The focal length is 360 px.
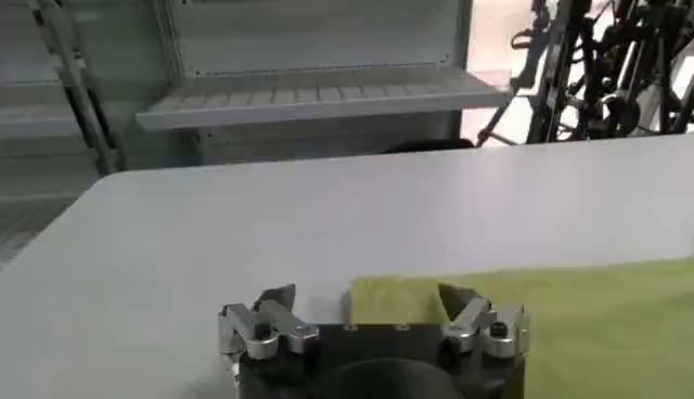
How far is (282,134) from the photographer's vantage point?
120.4 cm

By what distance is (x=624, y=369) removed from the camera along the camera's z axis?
18.3 cm

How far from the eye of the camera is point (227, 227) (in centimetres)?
30.6

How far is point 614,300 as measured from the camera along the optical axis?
0.22 m

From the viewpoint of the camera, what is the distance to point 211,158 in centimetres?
121.2

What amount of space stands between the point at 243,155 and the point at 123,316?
1.05m

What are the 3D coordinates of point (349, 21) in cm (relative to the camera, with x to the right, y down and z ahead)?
(0.5, -56.1, 109.4)

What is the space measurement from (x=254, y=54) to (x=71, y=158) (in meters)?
0.68

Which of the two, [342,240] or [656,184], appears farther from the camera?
[656,184]

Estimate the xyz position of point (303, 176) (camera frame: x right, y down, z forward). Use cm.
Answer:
(-4.9, -3.0, 38.8)

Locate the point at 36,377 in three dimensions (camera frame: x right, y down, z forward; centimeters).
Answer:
(-16.5, 9.2, 18.8)

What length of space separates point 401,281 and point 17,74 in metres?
1.36

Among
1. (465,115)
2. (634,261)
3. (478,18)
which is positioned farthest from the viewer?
(465,115)

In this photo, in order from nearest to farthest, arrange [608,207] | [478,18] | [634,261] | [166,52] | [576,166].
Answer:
[634,261] → [608,207] → [576,166] → [166,52] → [478,18]

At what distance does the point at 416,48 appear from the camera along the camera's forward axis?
116.0cm

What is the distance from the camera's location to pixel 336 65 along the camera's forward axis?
115.2cm

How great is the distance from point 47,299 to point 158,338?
0.10m

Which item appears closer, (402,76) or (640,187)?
(640,187)

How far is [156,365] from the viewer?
0.19 m

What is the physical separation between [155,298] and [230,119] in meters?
0.67

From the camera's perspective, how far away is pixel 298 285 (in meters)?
0.24

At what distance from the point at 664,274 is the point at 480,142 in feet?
3.93

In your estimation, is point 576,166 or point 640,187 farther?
point 576,166
